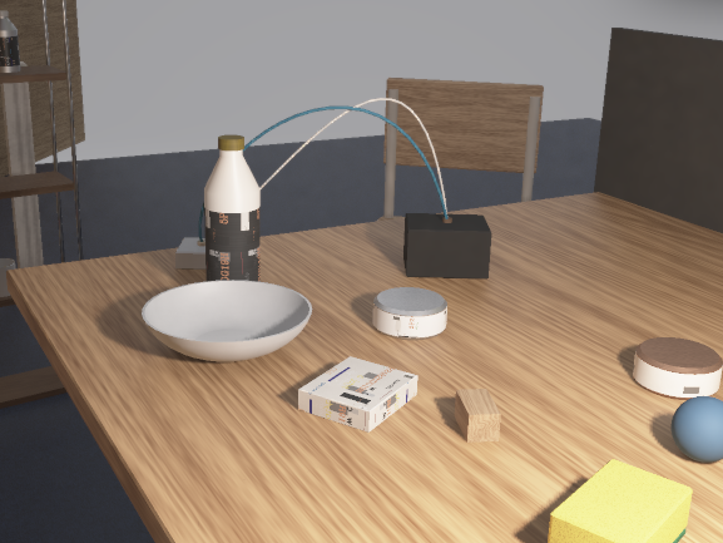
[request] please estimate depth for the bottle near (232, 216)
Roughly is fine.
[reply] 110cm
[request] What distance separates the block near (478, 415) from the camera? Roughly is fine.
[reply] 85cm
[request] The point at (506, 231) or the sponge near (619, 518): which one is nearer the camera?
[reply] the sponge near (619, 518)
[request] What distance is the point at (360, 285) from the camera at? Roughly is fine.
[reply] 123cm
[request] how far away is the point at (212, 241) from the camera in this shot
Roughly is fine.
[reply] 111cm
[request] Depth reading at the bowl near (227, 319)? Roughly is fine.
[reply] 109cm
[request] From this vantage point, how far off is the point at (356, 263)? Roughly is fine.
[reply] 131cm
